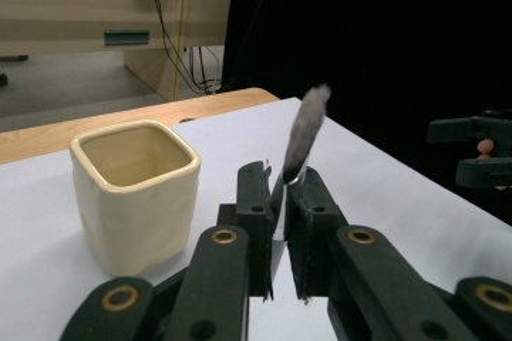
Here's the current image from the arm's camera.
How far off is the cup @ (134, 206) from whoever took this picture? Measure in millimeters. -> 209mm
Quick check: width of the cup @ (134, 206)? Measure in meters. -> 0.098m
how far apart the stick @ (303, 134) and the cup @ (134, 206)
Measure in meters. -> 0.160m
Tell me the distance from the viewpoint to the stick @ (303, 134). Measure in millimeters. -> 80mm
